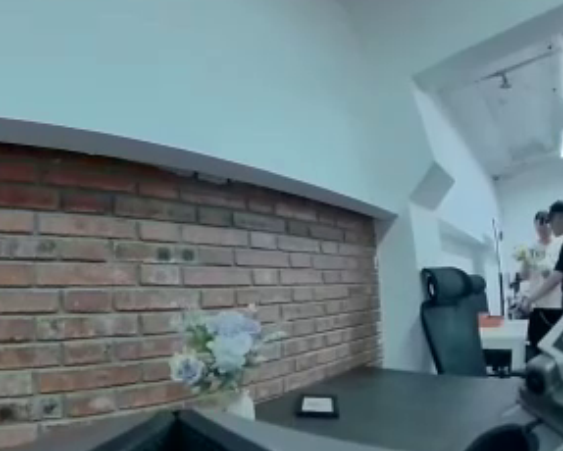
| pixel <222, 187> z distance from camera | 84.9 centimeters |
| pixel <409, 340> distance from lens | 131.4 centimeters |
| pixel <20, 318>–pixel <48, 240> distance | 17.4 centimeters |
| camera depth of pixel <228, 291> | 78.9 centimeters |
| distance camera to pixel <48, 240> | 46.6 centimeters |
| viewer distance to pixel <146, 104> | 57.0 centimeters |
